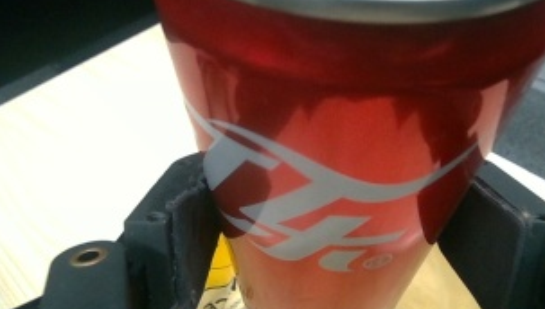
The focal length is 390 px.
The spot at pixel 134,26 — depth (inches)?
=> 49.1
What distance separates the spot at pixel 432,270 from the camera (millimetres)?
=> 234
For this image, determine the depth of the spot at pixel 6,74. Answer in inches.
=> 39.0
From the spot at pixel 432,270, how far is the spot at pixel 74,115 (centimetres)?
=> 38.5
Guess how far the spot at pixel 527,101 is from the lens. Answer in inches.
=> 51.9
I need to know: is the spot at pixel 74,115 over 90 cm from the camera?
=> No.
